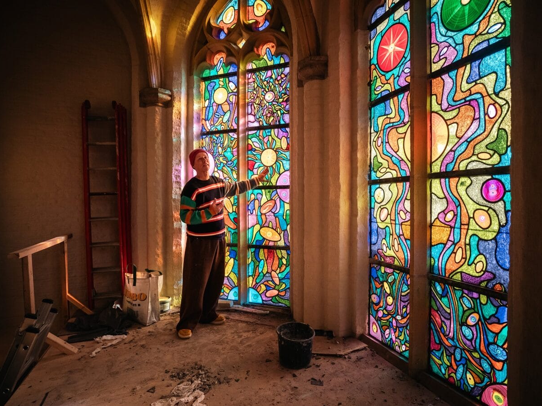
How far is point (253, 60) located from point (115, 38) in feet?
6.47

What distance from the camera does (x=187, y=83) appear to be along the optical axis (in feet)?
13.9

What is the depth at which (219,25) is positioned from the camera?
163 inches

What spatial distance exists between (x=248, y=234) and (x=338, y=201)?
1.42 m

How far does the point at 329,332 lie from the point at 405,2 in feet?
10.1

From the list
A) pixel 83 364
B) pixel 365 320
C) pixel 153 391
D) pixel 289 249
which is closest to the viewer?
pixel 153 391

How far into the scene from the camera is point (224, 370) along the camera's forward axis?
8.30ft

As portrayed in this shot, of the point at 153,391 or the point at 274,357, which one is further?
the point at 274,357

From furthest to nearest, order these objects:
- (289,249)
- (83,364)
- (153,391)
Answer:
(289,249), (83,364), (153,391)

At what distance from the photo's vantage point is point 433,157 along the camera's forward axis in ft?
7.77

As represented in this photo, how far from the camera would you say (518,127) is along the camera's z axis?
1522 millimetres

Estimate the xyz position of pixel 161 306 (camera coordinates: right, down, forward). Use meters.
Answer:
(-1.38, 1.30, 3.82)

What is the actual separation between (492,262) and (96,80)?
4.81m

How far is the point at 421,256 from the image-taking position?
2.40m

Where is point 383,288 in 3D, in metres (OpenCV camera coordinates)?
(1.04, 0.80, 2.90)

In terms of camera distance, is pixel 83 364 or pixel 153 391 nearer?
pixel 153 391

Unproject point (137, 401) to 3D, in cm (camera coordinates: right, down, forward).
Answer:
(-94, 139, 211)

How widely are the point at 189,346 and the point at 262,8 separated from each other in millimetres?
4058

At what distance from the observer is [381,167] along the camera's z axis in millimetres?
2910

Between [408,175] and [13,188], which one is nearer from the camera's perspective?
[408,175]

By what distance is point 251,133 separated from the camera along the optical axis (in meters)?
3.99

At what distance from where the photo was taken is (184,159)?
164 inches

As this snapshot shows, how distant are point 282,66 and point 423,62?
6.04 ft
